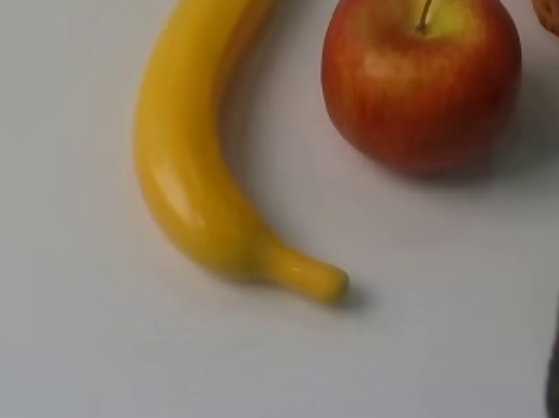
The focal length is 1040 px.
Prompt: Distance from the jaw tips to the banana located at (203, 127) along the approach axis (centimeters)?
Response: 27.7 centimeters.

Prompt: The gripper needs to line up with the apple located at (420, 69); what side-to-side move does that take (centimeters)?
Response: 8.9 centimeters right.

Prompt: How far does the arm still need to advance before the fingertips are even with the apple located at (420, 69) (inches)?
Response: 10.0 inches.

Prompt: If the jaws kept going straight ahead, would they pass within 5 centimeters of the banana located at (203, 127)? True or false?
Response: False.

